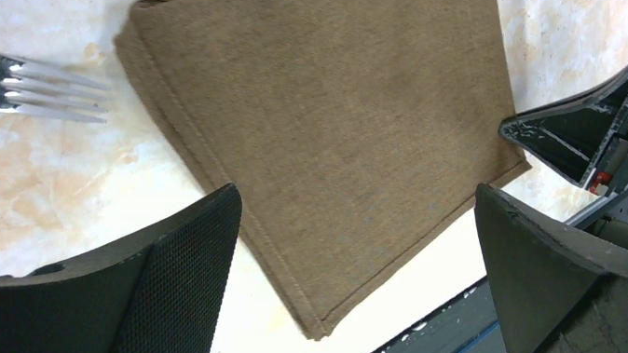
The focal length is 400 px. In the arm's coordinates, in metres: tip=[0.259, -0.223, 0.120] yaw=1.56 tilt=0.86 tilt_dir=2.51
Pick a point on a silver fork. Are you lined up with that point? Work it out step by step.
Silver fork: pixel (6, 84)
Going straight down, the gripper lands at: (257, 144)
Offset right in the picture ≈ -0.107 m
Offset up in the picture ≈ 0.040 m
Picture right, in the arm's axes = (cos(yaw), sin(yaw)) = (cos(1.56), sin(1.56)) = (0.011, 1.000)
Picture up, in the arm's axes = (-sin(yaw), cos(yaw)) = (-1.000, 0.011)
Move = offset right * picture right + offset up * picture up = -0.107 * (0.011, 1.000) + 0.040 * (-1.000, 0.011) = (-0.041, -0.107) m
New position = tip + move = (0.259, -0.223) + (-0.041, -0.107) = (0.218, -0.330) m
Length of the move = sqrt((-0.041)^2 + (-0.107)^2) = 0.115 m
Lined up (within 0.02 m)? 0.115 >= 0.02, so no
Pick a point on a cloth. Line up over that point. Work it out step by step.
Cloth: pixel (314, 65)
Going straight down, the gripper lands at: (257, 144)
Offset right in the picture ≈ 0.038 m
Offset up in the picture ≈ 0.045 m
Picture right, in the arm's axes = (cos(yaw), sin(yaw)) = (cos(1.56), sin(1.56)) = (0.011, 1.000)
Picture up, in the arm's axes = (-sin(yaw), cos(yaw)) = (-1.000, 0.011)
Move = offset right * picture right + offset up * picture up = 0.038 * (0.011, 1.000) + 0.045 * (-1.000, 0.011) = (-0.045, 0.038) m
New position = tip + move = (0.259, -0.223) + (-0.045, 0.038) = (0.214, -0.185) m
Length of the move = sqrt((-0.045)^2 + 0.038^2) = 0.059 m
Lined up to begin with (within 0.02 m)? 0.059 >= 0.02, so no
